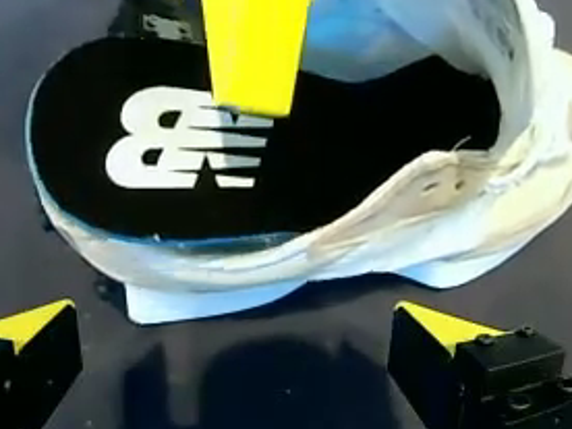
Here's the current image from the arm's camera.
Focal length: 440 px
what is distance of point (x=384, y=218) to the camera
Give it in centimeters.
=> Roughly 12.2cm.
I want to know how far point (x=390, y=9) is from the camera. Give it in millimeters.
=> Roughly 128mm from the viewpoint.
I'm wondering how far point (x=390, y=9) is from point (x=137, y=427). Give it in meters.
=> Just about 0.213m.
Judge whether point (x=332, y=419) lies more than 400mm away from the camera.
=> Nope.
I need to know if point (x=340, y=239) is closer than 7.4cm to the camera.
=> Nope.
